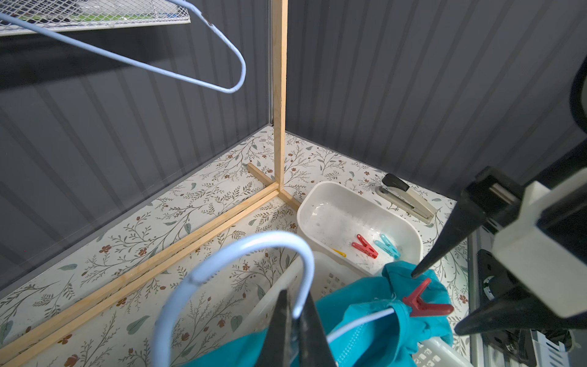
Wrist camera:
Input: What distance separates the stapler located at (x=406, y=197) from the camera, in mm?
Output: Approx. 540 millimeters
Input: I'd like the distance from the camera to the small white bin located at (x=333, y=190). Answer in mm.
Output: Approx. 495 millimeters
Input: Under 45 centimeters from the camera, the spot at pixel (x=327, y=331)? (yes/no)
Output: Yes
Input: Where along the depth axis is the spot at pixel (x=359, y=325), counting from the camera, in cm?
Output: Approx. 18.3 centimeters
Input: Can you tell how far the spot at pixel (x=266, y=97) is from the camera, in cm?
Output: Approx. 81.4 centimeters
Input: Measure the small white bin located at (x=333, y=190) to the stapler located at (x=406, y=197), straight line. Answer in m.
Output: Approx. 0.206 meters
